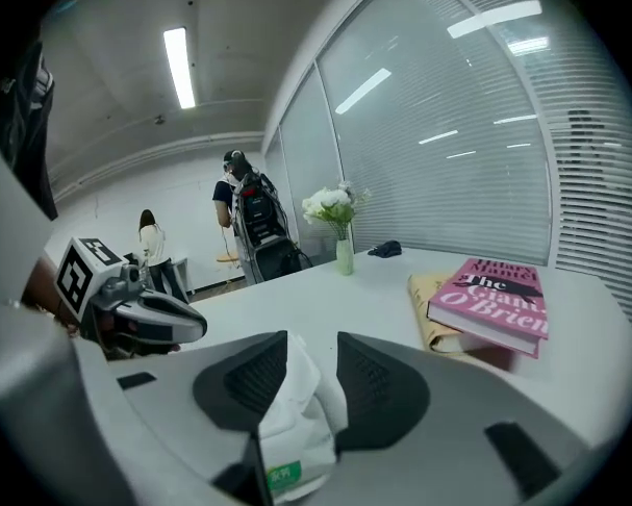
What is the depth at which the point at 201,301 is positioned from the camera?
509mm

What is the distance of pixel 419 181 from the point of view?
2.078 feet

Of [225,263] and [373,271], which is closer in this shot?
[373,271]

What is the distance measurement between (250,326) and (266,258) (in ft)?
2.10

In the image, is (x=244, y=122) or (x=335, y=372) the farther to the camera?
(x=244, y=122)

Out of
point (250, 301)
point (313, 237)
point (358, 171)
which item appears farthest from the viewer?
point (313, 237)

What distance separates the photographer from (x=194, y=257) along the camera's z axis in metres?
2.68

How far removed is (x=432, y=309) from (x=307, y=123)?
1.76m

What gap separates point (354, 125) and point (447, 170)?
66.1cm

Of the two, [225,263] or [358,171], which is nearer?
[358,171]

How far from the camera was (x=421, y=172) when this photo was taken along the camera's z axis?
0.61m

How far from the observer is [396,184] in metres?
0.75

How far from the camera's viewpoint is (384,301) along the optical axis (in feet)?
1.15

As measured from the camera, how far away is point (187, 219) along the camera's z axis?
258.8 centimetres

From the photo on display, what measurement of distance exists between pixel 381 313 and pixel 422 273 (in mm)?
255

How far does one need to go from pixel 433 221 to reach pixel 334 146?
898 millimetres

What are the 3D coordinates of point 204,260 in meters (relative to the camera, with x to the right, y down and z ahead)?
(-2.253, 0.152, 2.780)

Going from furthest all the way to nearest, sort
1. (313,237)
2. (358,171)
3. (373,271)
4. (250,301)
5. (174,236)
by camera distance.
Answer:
(174,236)
(313,237)
(358,171)
(373,271)
(250,301)

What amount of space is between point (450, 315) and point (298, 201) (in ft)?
6.40

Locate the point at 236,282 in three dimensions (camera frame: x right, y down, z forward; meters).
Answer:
(-1.662, 0.622, 3.059)

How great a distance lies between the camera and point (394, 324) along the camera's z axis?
26.8 cm

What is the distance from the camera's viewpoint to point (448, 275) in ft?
1.02

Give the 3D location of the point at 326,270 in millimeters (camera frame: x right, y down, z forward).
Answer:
(44, 72, 653)
